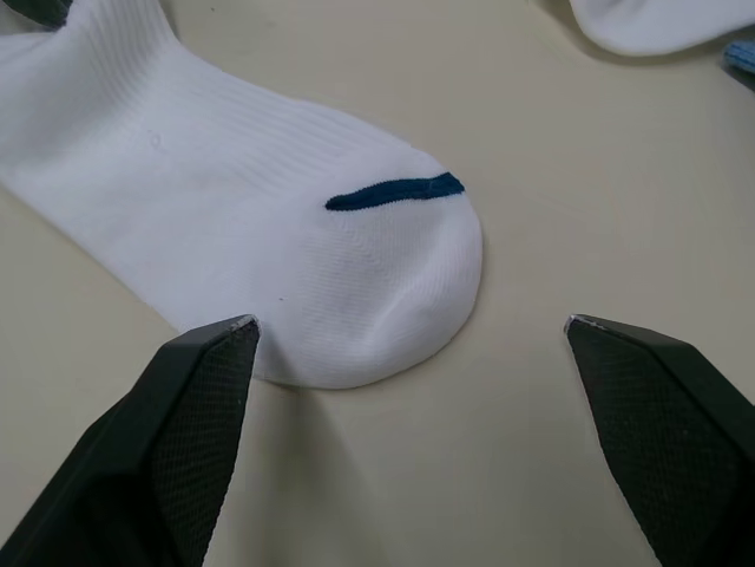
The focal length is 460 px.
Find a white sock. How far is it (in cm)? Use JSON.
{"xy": [192, 177], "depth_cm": 14.6}
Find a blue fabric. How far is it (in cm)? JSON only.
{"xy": [418, 189], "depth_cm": 13.3}
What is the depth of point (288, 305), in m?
0.12
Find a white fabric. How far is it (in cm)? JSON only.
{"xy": [628, 26], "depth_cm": 17.6}
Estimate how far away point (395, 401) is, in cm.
11.3
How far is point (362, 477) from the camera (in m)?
0.11
